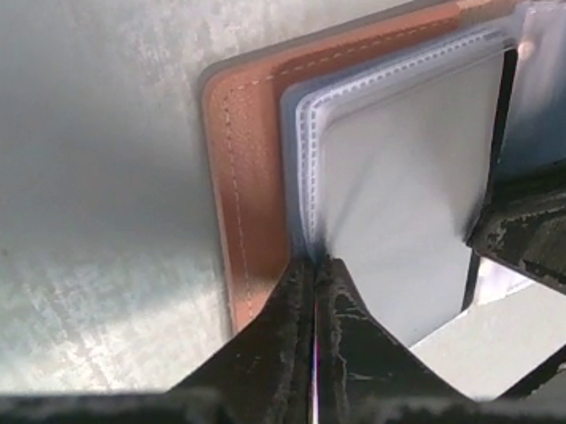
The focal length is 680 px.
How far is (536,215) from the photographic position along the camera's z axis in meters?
0.165

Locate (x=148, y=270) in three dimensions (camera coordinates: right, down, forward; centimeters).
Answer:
(-2.6, 1.1, 13.4)

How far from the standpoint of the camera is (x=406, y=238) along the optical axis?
0.531 ft

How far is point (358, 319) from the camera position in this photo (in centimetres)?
10.5

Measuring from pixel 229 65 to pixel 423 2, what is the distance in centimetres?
4.5

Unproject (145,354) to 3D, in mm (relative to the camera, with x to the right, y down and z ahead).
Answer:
(-29, 30, 146)

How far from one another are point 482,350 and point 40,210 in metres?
0.181

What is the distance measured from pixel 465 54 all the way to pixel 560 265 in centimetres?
6.4

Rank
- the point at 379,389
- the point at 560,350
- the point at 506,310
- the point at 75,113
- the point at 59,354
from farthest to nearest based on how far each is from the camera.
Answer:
the point at 560,350 → the point at 506,310 → the point at 59,354 → the point at 75,113 → the point at 379,389

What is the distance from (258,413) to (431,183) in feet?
0.317

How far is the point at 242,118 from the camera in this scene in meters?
0.123

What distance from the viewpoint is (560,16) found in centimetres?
15.3

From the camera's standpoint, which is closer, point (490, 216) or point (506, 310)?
point (490, 216)

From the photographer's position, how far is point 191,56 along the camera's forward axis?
0.371 ft

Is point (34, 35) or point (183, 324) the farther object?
point (183, 324)

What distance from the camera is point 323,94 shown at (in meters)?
0.123

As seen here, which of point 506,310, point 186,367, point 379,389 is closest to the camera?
point 379,389

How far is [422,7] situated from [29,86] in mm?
78

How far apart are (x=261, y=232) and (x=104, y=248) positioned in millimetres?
32

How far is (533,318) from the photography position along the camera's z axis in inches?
10.18

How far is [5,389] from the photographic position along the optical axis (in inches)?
5.13

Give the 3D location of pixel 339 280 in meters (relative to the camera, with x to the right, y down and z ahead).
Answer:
(0.011, 0.013, 0.128)

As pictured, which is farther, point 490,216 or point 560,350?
point 560,350
